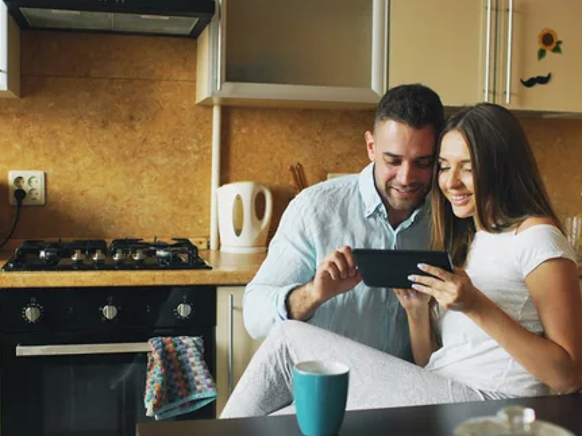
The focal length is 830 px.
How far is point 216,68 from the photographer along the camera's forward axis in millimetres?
2572

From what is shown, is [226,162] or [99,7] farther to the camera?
[226,162]

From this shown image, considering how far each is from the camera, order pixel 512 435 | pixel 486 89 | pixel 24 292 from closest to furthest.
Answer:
pixel 512 435, pixel 24 292, pixel 486 89

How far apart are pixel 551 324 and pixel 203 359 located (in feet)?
3.74

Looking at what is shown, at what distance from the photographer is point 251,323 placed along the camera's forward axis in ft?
6.25

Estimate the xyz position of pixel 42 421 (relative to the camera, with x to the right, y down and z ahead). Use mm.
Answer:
(-687, 564, 2298)

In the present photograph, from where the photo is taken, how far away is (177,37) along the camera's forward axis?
9.43 ft

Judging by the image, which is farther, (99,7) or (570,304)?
(99,7)

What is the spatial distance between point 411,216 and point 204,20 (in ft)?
3.33

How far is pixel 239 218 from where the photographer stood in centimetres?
282

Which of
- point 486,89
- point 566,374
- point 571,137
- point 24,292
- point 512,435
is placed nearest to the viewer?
point 512,435

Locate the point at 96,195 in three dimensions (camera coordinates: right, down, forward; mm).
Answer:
(-670, -79, 2868)

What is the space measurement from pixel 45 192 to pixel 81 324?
2.32 ft

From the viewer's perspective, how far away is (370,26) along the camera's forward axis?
8.88 ft

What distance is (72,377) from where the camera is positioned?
91.1 inches

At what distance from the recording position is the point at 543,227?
1.53m

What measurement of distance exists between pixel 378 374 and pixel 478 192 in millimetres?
404

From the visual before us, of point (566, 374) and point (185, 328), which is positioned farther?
point (185, 328)

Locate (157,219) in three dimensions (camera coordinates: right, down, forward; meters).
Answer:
(-0.47, 0.00, 2.92)

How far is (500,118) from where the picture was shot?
1580 mm

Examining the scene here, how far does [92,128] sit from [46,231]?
1.26ft

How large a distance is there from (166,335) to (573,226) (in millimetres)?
1525

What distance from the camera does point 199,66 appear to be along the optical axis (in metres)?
2.84
